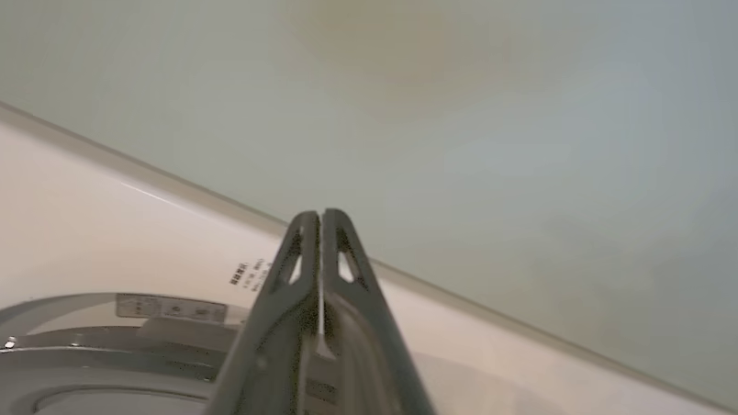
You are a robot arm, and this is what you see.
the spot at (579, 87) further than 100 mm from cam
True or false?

True

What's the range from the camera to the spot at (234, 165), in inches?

9.1 in

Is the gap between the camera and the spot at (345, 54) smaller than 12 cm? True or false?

False

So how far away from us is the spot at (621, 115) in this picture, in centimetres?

23.2 cm

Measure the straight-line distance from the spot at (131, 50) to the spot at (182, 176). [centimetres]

7.0 cm

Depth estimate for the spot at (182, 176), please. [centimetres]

23.2 cm

